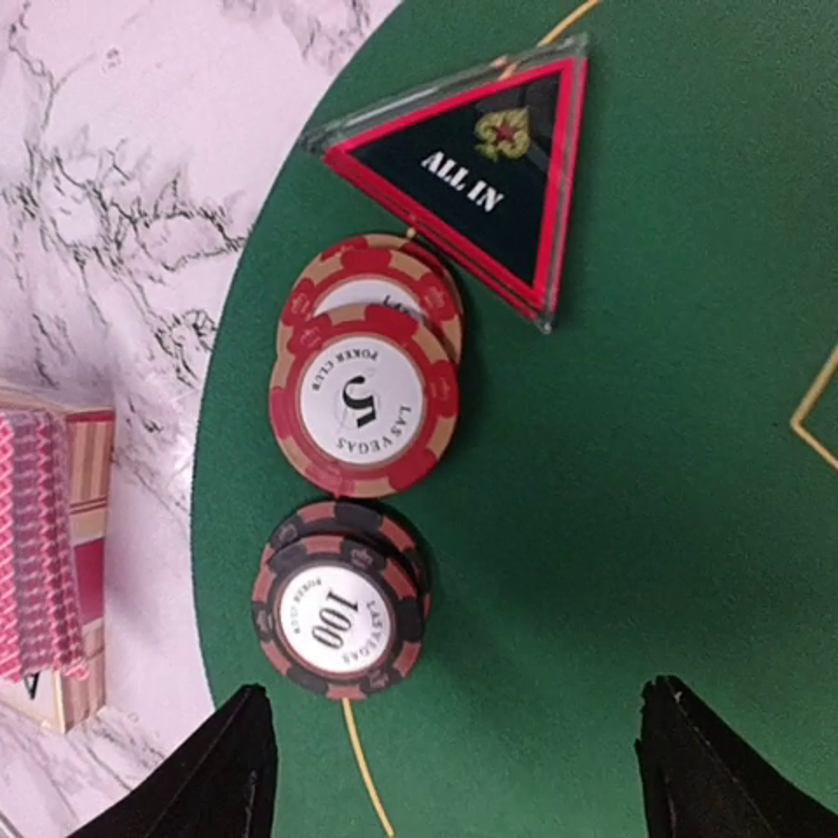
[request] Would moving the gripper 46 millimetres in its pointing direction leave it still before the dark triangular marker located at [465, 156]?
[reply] Yep.
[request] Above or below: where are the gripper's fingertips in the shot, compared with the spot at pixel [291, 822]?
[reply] Above.
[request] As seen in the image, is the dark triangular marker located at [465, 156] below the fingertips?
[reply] Nope.
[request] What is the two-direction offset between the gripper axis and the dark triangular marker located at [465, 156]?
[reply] Right 2 millimetres and up 84 millimetres.
